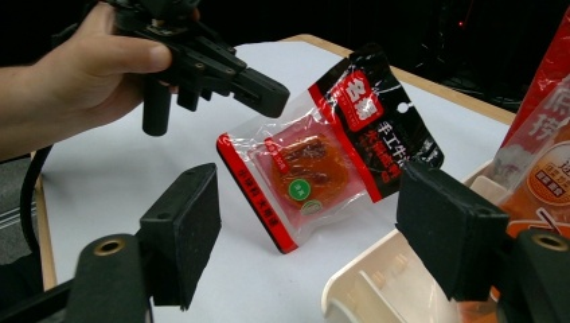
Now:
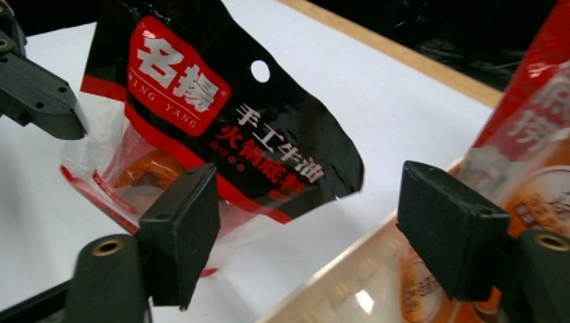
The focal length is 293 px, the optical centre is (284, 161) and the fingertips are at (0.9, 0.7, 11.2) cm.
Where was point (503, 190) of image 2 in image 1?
[527, 168]
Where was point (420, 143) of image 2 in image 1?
[452, 156]
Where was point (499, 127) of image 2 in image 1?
[518, 128]
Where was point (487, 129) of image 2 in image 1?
[509, 132]
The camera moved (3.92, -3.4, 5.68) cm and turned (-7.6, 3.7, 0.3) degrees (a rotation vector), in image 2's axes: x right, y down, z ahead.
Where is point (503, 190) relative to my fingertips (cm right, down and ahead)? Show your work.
Match in image 1: (527, 168)
Lens distortion: small
With the camera's turn undone = (527, 168) rotated by (7.6, -3.7, -0.3) degrees = (498, 128)
Shift in y = 128 − 190 = -62 px
Pixels from centre = 128 − 161 = -33 px
Depth = (focal length × move down − pixels from centre × move ahead) ÷ shift = (293 × (-3.4) − (-33) × 5.68) ÷ (-62) = (-996.2 − (-187.44)) ÷ (-62) = -808.76 ÷ (-62) = 13.0 cm
Right of the camera = (x − centre x) × depth ÷ focal length = (503 − 284) × 13.0 ÷ 293 = 9.7 cm
Down from the camera = (y − centre y) × depth ÷ focal length = (190 − 161) × 13.0 ÷ 293 = 1.3 cm
From the fingertips = (right, down, depth) − fingertips = (9.7, 1.3, 13.0) − (0.9, 0.7, 11.2) = (8.8, 0.6, 1.8) cm
Between the fingers? no
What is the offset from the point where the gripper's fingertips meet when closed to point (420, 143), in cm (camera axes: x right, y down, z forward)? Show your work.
Match in image 1: (452, 156)
Lens distortion: small
With the camera's turn undone = (452, 156) rotated by (7.6, -3.7, -0.3) degrees = (429, 117)
Shift in y = 117 − 143 = -26 px
Pixels from centre = 117 − 161 = -44 px
Depth = (focal length × move down − pixels from centre × move ahead) ÷ shift = (293 × (-3.4) − (-44) × 5.68) ÷ (-26) = (-996.2 − (-249.92)) ÷ (-26) = -746.28 ÷ (-26) = 28.7 cm
Right of the camera = (x − centre x) × depth ÷ focal length = (420 − 284) × 28.7 ÷ 293 = 13.3 cm
Down from the camera = (y − centre y) × depth ÷ focal length = (143 − 161) × 28.7 ÷ 293 = -1.8 cm
From the fingertips = (right, down, depth) − fingertips = (13.3, -1.8, 28.7) − (0.9, 0.7, 11.2) = (12.4, -2.5, 17.5) cm
Between the fingers? no
